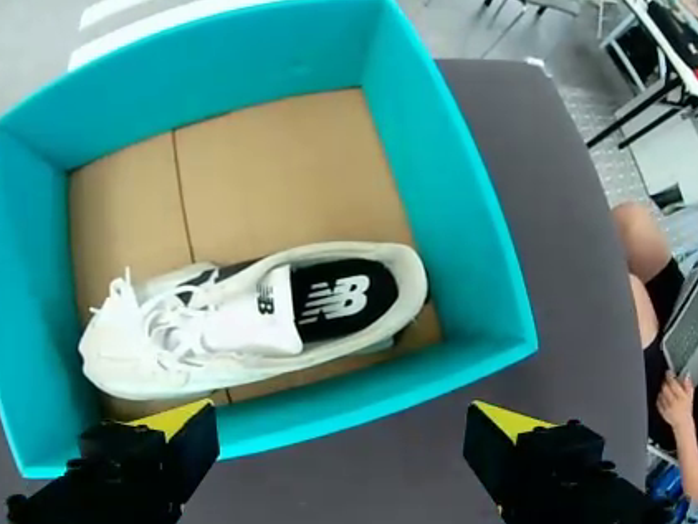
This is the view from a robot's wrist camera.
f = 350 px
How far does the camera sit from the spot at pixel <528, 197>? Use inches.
The estimated depth of the spot at pixel <528, 197> from the camera is 14.6 in.

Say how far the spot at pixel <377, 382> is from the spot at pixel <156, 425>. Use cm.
Measured in 3D, the distance from the spot at pixel <377, 382> to the spot at pixel <156, 425> is 16.9 cm.

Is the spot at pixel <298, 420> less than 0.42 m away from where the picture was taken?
yes

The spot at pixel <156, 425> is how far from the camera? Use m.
From the lens, the spot at pixel <156, 425> is about 0.078 m away.

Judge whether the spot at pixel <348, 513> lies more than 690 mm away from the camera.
no

